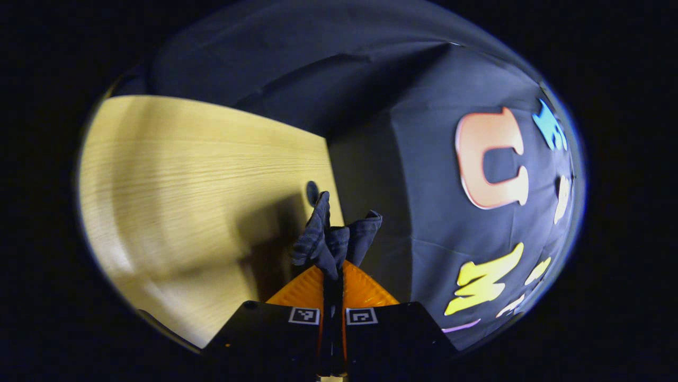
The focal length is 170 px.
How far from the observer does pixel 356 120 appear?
391 millimetres

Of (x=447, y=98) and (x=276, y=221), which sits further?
(x=447, y=98)

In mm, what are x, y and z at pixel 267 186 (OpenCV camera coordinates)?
(-95, -12, 215)

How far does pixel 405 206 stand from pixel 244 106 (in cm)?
56.9

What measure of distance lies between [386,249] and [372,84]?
0.495 meters

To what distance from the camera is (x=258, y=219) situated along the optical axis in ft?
0.614

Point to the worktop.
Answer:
(185, 174)

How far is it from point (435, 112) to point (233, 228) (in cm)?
46.1

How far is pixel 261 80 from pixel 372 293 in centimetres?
56.4

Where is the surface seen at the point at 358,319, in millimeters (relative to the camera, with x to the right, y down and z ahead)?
(10, 69, 61)

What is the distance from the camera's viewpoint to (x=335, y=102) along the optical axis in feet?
1.326

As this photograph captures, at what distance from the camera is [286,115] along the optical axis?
1.457ft

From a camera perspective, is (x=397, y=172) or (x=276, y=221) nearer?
(x=276, y=221)

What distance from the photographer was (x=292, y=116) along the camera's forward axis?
1.451 feet

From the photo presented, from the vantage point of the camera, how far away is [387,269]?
41.8 cm

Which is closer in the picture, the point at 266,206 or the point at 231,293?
the point at 231,293

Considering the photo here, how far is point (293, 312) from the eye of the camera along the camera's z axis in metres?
0.063

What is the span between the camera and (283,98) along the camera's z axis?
0.411 m
